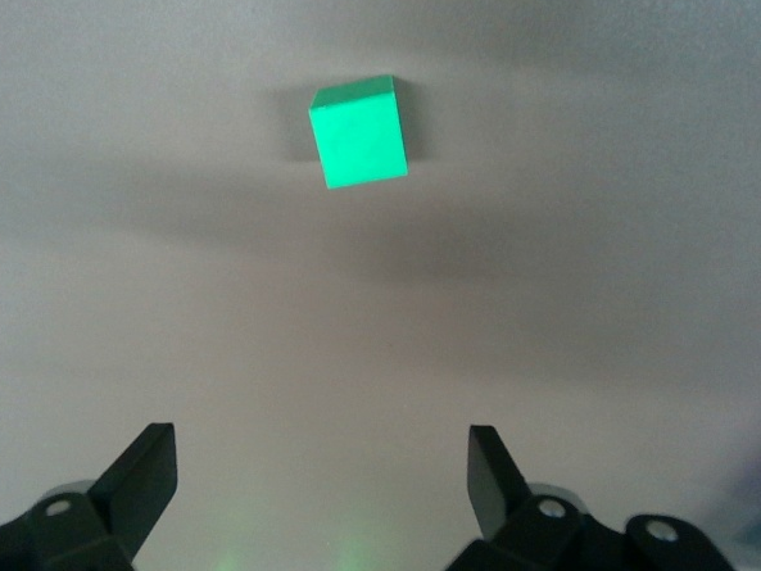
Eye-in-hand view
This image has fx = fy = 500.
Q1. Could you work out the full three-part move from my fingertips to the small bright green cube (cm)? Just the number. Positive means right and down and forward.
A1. (1.1, -11.9, 4.3)

